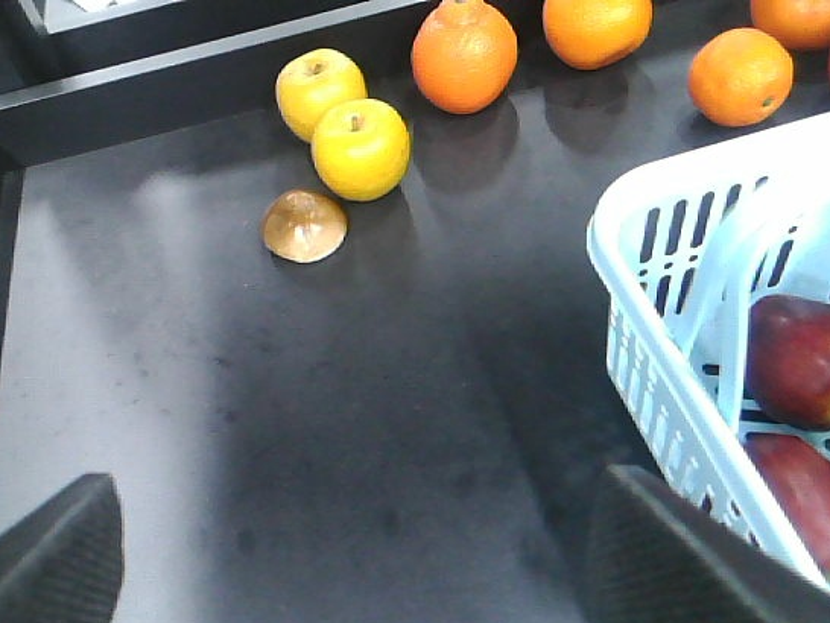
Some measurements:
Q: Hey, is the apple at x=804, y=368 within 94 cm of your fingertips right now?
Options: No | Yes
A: Yes
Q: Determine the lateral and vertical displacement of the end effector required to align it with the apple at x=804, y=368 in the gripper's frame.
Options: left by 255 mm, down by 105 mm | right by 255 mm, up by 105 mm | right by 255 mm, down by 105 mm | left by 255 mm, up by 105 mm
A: right by 255 mm, down by 105 mm
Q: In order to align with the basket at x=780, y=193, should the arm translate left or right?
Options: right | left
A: right
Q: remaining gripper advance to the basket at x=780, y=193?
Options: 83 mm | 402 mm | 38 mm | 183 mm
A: 183 mm
